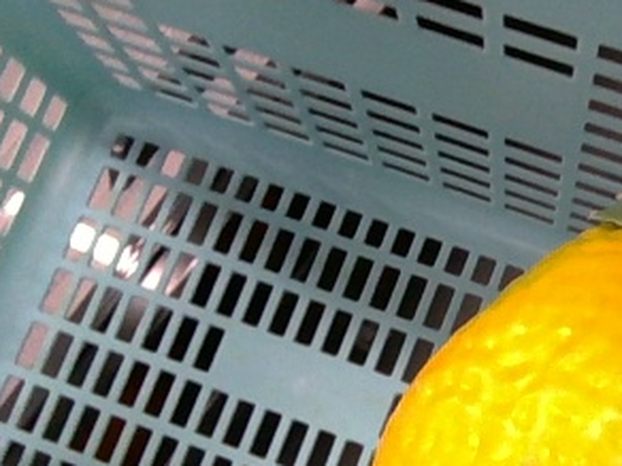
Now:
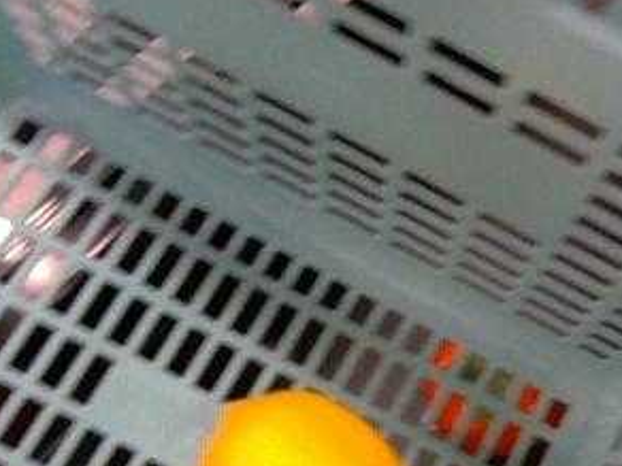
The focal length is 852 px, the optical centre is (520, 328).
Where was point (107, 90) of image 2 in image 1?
[177, 96]
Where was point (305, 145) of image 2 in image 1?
[346, 109]
